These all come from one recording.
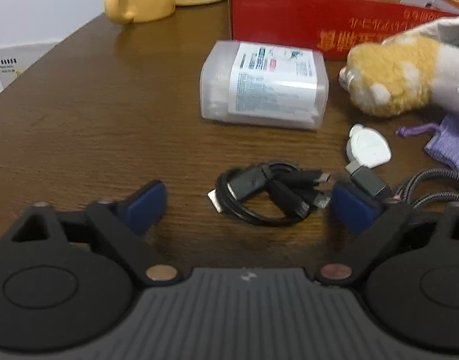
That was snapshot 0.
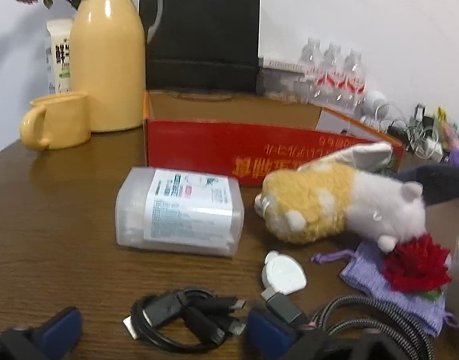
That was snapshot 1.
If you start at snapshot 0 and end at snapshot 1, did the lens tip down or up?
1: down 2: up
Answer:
2
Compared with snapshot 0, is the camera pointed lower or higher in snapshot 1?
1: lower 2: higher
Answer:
2
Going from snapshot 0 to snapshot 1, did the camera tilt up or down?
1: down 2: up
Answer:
2
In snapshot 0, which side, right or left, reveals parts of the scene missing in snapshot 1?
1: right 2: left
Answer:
2
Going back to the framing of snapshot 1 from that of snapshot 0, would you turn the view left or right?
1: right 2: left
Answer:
1
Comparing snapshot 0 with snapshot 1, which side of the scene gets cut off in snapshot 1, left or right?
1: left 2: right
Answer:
1
